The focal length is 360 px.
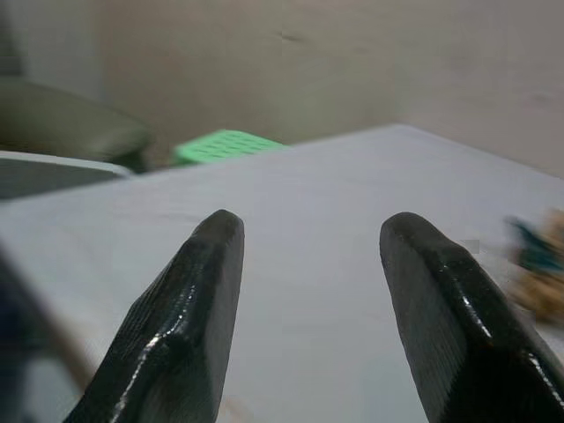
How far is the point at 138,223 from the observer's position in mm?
270

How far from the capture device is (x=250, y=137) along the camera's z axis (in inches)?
35.86

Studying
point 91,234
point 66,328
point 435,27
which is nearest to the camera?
point 66,328

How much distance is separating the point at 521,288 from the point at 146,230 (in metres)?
0.260

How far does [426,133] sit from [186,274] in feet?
2.687

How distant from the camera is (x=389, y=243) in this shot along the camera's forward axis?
0.310 ft

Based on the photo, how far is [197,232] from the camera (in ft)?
0.265

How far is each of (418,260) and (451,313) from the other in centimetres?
1.5

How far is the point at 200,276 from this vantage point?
0.215 ft

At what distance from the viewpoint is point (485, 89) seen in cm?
79.7

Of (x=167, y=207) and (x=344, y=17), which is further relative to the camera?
(x=344, y=17)

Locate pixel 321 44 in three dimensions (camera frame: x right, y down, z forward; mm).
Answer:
(100, -396, 854)

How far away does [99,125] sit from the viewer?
87.7 cm

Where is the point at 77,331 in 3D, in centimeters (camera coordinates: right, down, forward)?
(-10.6, 6.5, 18.5)

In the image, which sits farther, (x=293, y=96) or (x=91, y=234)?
(x=293, y=96)

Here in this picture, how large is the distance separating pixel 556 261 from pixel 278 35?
84.1cm

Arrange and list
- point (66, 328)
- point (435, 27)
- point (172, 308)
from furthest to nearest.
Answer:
point (435, 27) → point (66, 328) → point (172, 308)

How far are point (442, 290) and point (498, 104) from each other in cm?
90.6

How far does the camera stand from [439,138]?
2.573 ft

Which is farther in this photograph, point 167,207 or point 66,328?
point 167,207

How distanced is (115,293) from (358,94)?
2.511ft

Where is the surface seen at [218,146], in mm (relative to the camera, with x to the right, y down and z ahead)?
(-146, -145, 838)

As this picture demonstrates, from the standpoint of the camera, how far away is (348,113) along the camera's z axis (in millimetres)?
865
